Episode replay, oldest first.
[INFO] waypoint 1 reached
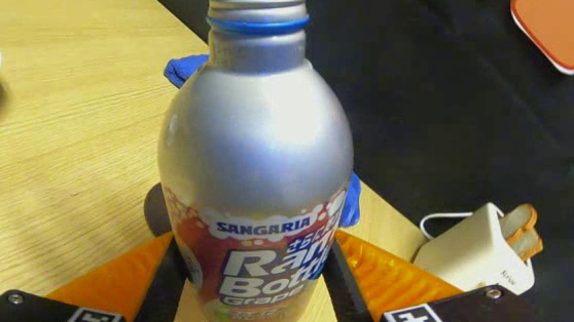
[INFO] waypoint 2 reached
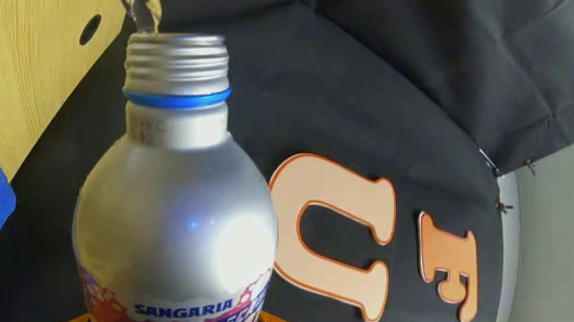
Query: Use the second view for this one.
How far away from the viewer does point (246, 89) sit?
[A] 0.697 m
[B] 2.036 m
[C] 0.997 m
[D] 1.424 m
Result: [A]
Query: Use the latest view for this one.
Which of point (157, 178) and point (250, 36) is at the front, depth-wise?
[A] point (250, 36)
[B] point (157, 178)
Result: [B]
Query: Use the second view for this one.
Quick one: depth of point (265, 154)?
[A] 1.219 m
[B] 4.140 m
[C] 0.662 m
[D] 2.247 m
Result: [C]
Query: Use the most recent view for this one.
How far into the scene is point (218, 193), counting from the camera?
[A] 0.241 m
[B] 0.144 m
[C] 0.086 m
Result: [C]
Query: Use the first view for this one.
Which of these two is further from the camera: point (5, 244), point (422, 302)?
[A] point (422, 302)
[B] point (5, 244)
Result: [B]
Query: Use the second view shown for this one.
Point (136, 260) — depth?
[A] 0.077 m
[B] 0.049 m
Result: [A]
